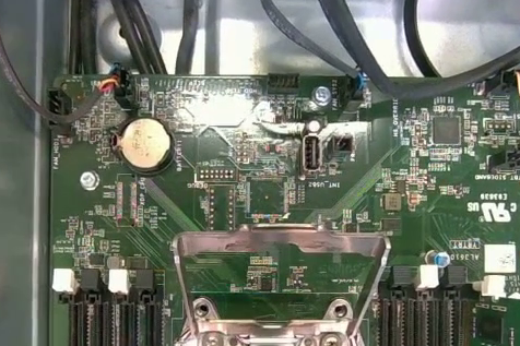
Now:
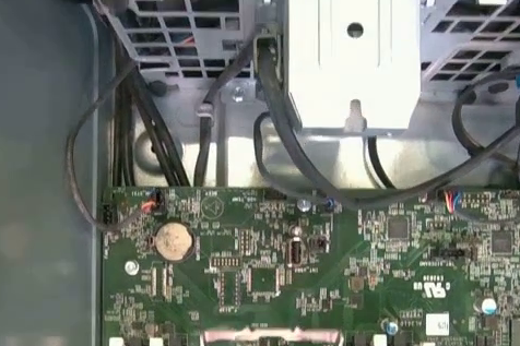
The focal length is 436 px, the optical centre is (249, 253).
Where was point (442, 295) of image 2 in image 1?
[507, 219]
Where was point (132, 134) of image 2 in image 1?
[95, 15]
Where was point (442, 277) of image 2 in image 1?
[506, 196]
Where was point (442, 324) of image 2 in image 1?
[507, 258]
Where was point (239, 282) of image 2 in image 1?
[235, 200]
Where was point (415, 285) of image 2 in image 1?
[470, 206]
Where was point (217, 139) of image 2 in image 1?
[207, 22]
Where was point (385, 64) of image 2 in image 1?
out of view
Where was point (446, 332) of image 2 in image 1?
[511, 269]
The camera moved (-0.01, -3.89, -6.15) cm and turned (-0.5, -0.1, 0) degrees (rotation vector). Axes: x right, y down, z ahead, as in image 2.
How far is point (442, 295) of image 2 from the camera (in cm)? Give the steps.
Match in image 1: (507, 219)
Lens distortion: small
Corrected for the turn = (507, 219) rotated by (0.5, 0.1, 0) degrees = (508, 215)
Disparity in y = 215 - 295 = -80 px
Pixels from centre = 215 - 253 = -38 px
Depth = (focal length * move down - pixels from centre * move ahead) / disparity = (436 * (-3.89) - (-38) * (-6.15)) / (-80) = (-1696.04 - 233.7) / (-80) = -1929.74 / (-80) = 24.1 cm
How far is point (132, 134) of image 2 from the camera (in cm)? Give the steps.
Match in image 1: (95, 15)
Lens distortion: small
Corrected for the turn = (95, 15) rotated by (0.5, 0.1, 0) degrees = (95, 10)
Disparity in y = 10 - 134 = -124 px
Pixels from centre = 10 - 253 = -243 px
Depth = (focal length * move down - pixels from centre * move ahead) / disparity = (436 * (-3.89) - (-243) * (-6.15)) / (-124) = (-1696.04 - 1494.45) / (-124) = -3190.49 / (-124) = 25.7 cm
